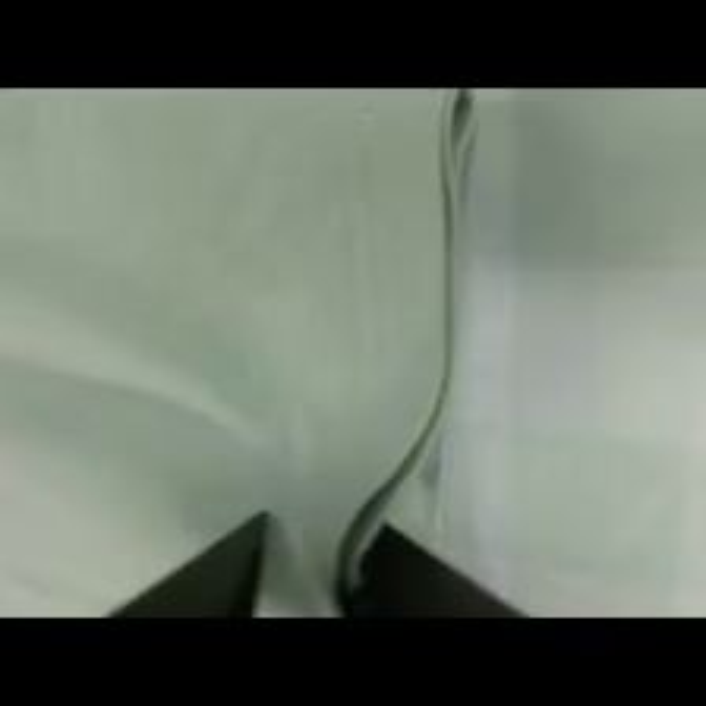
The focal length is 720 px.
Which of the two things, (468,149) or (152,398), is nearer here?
(468,149)

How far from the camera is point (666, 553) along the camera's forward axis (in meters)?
0.18

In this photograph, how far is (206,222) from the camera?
0.19m

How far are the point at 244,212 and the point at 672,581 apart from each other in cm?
14.1

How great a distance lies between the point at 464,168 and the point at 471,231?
0.045 feet

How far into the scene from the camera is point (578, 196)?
15.4 cm

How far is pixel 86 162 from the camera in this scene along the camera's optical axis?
0.20 m

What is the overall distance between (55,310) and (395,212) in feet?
0.36

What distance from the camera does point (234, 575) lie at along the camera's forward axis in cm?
15.0

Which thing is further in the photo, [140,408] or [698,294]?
[140,408]

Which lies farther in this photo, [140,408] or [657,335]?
[140,408]

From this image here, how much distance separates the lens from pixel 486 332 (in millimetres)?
171

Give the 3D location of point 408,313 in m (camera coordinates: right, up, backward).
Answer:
(0.025, 0.019, -0.176)

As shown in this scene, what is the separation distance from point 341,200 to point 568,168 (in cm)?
5.0

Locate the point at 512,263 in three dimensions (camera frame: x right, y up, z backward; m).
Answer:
(0.046, 0.029, -0.162)

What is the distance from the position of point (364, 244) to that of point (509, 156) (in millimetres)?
38

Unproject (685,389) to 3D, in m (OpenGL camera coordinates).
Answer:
(0.085, 0.001, -0.162)

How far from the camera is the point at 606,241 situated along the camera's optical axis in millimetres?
156

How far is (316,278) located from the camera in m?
0.18

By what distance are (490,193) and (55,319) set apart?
0.13 metres

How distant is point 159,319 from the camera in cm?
20.5
